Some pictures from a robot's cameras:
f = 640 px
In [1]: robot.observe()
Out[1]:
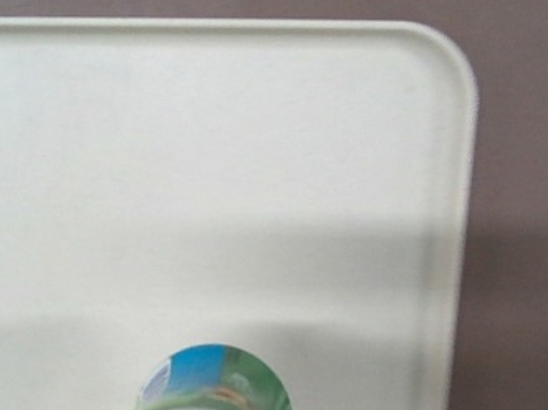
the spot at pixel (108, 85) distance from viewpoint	11.1 inches.
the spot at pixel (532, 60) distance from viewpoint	11.4 inches.
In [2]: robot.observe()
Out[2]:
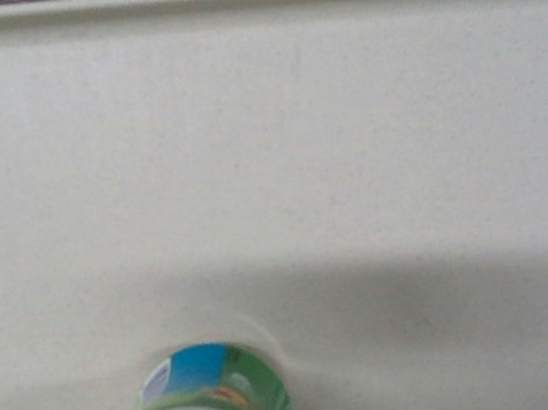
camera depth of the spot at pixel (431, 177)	8.1 inches.
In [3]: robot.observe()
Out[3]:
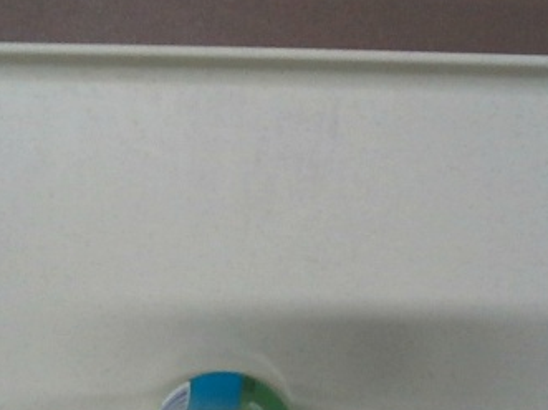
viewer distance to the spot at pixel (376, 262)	8.8 inches.
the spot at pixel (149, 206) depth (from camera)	8.7 inches.
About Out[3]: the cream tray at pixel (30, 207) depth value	8.7 inches.
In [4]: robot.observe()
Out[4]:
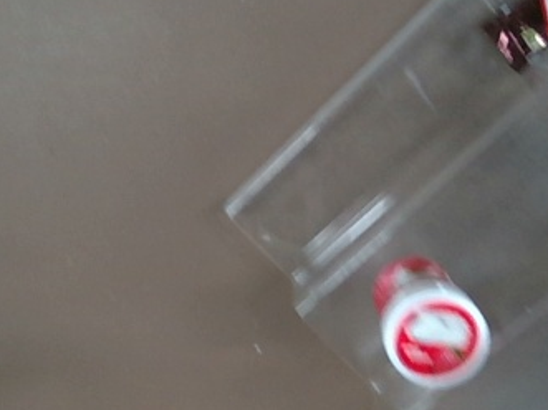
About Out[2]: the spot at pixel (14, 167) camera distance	8.1 inches.
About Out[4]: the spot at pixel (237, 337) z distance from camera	20.9 inches.
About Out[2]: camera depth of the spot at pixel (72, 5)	7.8 inches.
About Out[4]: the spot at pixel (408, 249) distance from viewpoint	20.0 inches.
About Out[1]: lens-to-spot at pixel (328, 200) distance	11.5 inches.
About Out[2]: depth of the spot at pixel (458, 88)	8.1 inches.
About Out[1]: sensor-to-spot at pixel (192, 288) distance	11.7 inches.
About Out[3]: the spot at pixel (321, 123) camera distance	8.8 inches.
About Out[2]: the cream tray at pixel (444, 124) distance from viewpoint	8.1 inches.
